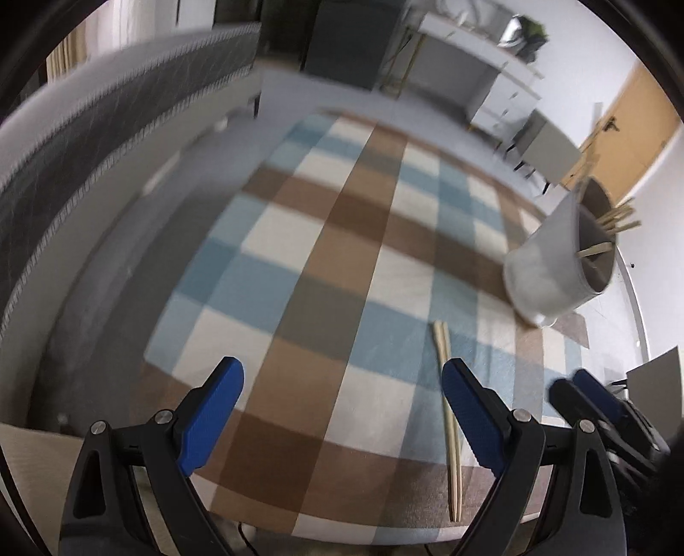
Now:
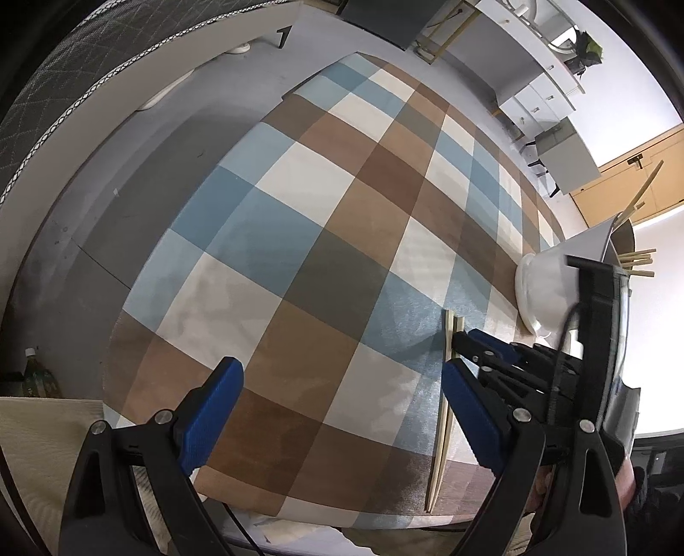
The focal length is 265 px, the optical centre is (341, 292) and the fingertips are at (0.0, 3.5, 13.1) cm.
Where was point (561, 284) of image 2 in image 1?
[545, 267]
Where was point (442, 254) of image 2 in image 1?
[418, 273]
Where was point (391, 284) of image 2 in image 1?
[371, 309]
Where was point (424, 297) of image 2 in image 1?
[407, 315]
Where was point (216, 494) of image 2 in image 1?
[231, 515]
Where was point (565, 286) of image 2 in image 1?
[550, 267]
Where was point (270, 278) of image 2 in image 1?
[261, 321]
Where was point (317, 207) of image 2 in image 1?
[293, 258]
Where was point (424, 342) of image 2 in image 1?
[414, 355]
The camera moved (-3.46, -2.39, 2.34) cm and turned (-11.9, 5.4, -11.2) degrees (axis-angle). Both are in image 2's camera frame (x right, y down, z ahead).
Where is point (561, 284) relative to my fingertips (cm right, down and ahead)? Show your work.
In image 1: (545, 267)
Lens distortion: too large to triangulate
Depth by eye ~ 21.2 cm
Right of the camera ~ 23.9 cm
Down from the camera ~ -0.9 cm
From the fingertips = (right, down, depth) - fingertips = (23.9, -0.9, 21.2) - (0.0, 3.5, 13.1) = (23.9, -4.4, 8.1) cm
Between the fingers? no
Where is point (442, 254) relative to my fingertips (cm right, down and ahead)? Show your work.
In image 1: (418, 273)
Lens distortion: too large to triangulate
Depth by eye ~ 23.9 cm
Right of the camera ~ 9.7 cm
Down from the camera ~ -3.6 cm
From the fingertips = (right, down, depth) - fingertips = (9.7, -3.6, 23.9) - (0.0, 3.5, 13.1) = (9.7, -7.1, 10.8) cm
Between the fingers? no
